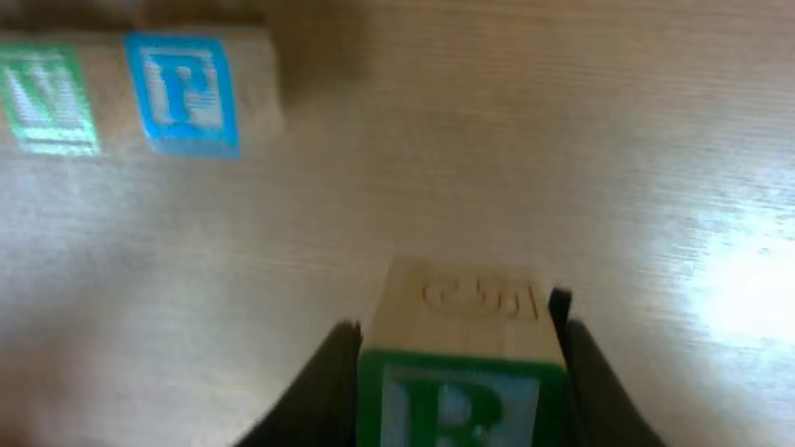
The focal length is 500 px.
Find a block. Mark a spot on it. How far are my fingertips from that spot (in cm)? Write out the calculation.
Where the fingertips would meet: at (432, 351), depth ≈ 9.5 cm
Block: at (462, 375), depth ≈ 7.1 cm
Forward = object depth - fingertip depth = 7.1 - 9.5 = -2.4 cm
Right of the fingertips ≈ 0.4 cm
Down from the fingertips ≈ -0.6 cm
Total distance = √(forward² + right² + down²) = √((-2.4)² + 0.4² + (-0.6)²) = 2.5 cm
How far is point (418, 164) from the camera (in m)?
0.176
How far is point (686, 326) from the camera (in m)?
0.185
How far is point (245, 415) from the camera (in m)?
0.235
